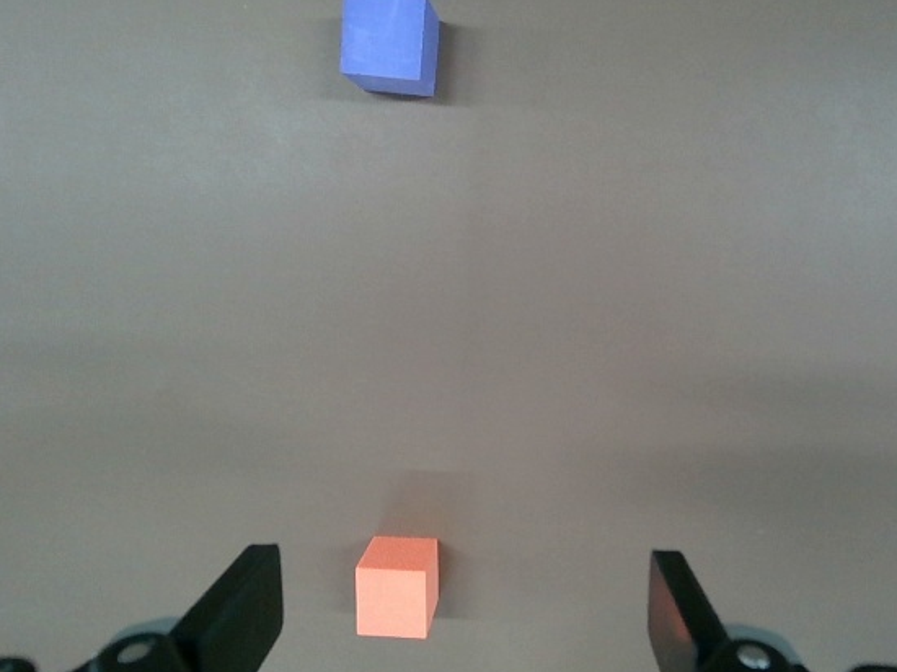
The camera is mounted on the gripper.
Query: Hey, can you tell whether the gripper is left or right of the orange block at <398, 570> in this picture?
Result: right
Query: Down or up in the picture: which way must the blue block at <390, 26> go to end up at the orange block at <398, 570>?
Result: down
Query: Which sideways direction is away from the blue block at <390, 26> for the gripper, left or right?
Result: right
